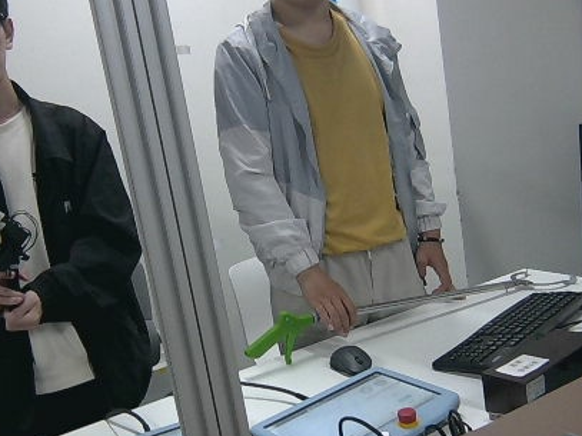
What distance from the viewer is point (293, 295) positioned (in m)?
1.604

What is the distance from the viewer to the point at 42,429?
140.4 centimetres

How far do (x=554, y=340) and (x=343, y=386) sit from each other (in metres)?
0.377

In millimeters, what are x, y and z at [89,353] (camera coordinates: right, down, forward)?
(-451, 304, 1465)

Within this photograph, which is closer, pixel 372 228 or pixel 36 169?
pixel 36 169

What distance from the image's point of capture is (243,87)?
59.93 inches

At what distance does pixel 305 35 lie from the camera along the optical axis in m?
1.543

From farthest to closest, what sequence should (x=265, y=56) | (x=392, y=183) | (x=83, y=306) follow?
(x=392, y=183)
(x=265, y=56)
(x=83, y=306)

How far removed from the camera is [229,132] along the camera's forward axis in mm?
1529

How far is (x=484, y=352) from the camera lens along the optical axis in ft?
4.126

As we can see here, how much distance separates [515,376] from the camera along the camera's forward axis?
41.34 inches

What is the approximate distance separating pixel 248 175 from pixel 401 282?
0.469 metres

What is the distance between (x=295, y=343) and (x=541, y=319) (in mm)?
539

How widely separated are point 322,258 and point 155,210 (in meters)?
1.002

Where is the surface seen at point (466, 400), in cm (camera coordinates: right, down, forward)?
(30.1, 31.4, 113.2)

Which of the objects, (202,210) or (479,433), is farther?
(479,433)

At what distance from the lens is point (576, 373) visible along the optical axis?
3.626ft

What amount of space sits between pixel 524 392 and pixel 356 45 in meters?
0.895

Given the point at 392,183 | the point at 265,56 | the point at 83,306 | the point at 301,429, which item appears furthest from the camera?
the point at 392,183

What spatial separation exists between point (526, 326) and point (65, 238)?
1.007 metres

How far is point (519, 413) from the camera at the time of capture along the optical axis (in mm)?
856

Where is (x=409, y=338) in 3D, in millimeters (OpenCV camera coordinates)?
(263, 267, 1471)
